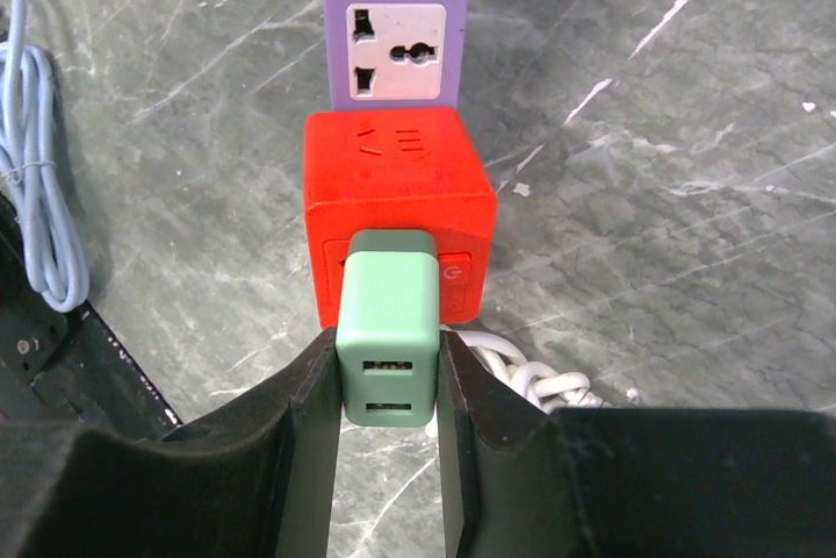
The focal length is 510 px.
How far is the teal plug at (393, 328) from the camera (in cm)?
12.6
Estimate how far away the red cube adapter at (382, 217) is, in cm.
15.4
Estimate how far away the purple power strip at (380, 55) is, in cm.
18.0
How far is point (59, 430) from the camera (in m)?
0.034
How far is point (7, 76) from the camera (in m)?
0.308
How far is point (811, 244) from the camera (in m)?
0.214
